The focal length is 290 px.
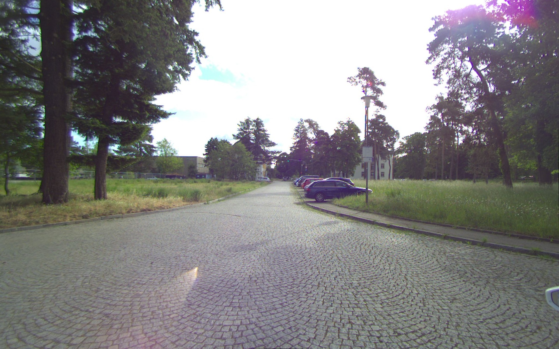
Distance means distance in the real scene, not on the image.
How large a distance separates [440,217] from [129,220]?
10.9 meters

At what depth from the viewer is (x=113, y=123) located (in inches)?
514

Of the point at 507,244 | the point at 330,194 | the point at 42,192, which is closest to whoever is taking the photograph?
the point at 507,244

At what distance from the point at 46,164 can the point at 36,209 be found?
1687mm

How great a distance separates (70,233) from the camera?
25.3ft

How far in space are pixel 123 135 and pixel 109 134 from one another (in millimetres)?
596

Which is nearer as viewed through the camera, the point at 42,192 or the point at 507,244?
the point at 507,244

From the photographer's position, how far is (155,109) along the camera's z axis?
43.7 feet

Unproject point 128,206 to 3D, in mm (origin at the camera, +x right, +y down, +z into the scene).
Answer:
(-6678, 1236, 12479)

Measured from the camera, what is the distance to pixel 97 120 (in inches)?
490

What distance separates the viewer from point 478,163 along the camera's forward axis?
100 ft

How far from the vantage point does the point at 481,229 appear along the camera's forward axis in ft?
27.9

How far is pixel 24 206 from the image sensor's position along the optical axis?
9.78 meters

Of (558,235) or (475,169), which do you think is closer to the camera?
(558,235)

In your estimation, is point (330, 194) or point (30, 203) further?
point (330, 194)

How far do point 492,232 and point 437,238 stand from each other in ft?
5.87

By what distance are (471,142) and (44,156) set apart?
35.2 meters

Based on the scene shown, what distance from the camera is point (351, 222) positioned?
10178 millimetres

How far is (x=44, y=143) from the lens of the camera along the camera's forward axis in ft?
34.4

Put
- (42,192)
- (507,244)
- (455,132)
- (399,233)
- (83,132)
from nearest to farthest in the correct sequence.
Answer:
(507,244) → (399,233) → (42,192) → (83,132) → (455,132)

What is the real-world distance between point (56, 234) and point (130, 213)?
4275 mm

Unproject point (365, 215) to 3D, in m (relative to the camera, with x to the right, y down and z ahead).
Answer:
(3.37, 1.50, 11.52)

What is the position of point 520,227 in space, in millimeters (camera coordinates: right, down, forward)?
(6705, 1387, 8060)
